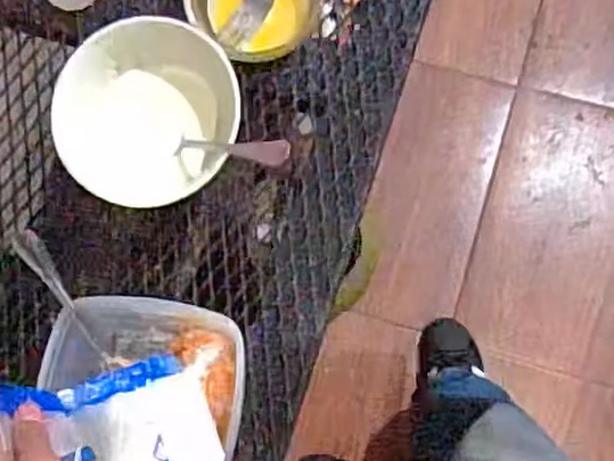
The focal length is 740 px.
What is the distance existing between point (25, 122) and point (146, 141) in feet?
0.485

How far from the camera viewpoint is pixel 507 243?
140.4 centimetres

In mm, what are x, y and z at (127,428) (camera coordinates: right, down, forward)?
(-124, 137, 499)

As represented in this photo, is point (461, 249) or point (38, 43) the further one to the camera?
point (461, 249)

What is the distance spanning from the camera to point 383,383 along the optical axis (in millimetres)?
1369

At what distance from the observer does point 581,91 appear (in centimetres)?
143.2

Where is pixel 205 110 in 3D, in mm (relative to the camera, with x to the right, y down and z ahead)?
(-88, -103, 640)

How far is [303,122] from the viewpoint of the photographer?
663mm

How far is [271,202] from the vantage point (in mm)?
646

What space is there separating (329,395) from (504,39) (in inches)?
29.46

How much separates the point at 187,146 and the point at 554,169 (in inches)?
37.86

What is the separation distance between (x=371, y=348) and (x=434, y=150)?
1.291 ft

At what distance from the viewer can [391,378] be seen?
137.0cm

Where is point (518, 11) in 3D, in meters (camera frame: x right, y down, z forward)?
(0.398, -0.412, 1.458)

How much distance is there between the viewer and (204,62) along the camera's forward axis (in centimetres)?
64.2

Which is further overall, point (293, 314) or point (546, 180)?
point (546, 180)

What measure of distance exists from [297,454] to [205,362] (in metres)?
0.811

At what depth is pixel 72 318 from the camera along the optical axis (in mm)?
587

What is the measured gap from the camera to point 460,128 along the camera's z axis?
144.2cm

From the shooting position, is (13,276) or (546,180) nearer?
(13,276)

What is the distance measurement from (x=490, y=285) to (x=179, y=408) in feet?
3.169
